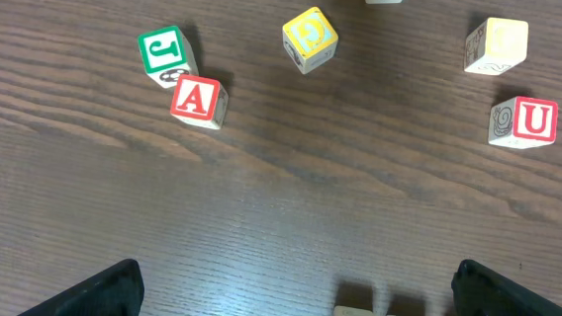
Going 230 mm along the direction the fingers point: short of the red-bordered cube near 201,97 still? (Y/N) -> N
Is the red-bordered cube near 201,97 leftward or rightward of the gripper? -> I'd say left.
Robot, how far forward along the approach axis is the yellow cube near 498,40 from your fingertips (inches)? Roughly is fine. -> 7 in from the fingertips.
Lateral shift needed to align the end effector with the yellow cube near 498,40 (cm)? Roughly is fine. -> My estimate is 14 cm to the right.
